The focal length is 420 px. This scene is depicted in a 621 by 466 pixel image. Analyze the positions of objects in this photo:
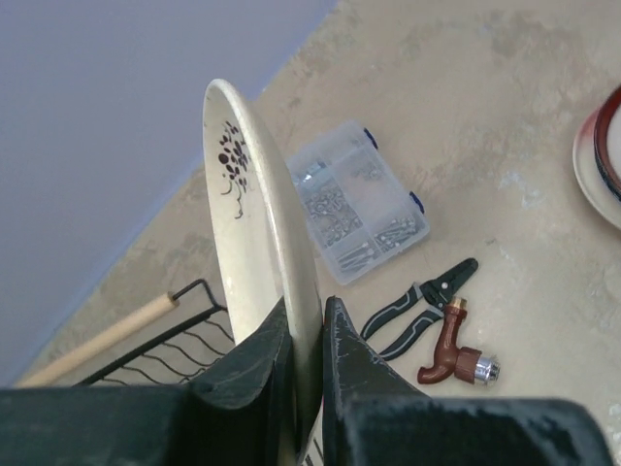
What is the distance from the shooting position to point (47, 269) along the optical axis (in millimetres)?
635

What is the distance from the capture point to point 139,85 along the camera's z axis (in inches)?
22.69

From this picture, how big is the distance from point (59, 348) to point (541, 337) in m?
0.694

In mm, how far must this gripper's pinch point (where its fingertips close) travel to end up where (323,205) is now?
447

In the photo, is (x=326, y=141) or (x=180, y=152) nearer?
(x=326, y=141)

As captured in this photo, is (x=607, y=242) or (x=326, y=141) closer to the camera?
(x=607, y=242)

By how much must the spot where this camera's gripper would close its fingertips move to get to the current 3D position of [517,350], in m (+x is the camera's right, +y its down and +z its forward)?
(0.236, 0.110, 0.315)

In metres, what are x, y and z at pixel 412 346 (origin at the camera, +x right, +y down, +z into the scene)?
(0.125, 0.137, 0.500)

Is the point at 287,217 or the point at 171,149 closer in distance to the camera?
the point at 287,217

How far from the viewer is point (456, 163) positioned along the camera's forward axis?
1.844 ft

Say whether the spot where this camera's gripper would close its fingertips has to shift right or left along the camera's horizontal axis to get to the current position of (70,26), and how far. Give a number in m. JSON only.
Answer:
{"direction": "left", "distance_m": 0.270}

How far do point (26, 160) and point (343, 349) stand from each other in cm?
57.5

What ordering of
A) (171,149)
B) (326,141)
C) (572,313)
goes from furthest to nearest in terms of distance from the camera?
(171,149)
(326,141)
(572,313)

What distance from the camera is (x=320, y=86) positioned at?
681mm

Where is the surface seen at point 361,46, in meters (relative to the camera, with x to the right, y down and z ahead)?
(0.084, -0.307, 0.683)

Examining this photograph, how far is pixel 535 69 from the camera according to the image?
0.570 meters

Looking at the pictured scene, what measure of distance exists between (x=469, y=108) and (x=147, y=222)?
1.745 ft

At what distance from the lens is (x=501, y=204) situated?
52.4 centimetres

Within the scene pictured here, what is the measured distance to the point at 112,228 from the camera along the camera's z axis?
0.674 meters

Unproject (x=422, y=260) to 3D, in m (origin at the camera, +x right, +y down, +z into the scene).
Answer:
(0.145, 0.036, 0.533)

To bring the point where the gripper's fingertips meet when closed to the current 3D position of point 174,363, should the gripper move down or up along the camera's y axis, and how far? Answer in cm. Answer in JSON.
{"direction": "down", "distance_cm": 15.9}

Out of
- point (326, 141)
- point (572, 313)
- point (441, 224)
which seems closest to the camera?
point (572, 313)

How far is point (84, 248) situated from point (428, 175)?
52.5cm

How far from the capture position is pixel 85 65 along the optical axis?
1.695 ft

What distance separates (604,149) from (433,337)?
0.948 feet

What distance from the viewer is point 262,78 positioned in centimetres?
71.5

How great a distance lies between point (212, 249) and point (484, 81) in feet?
1.549
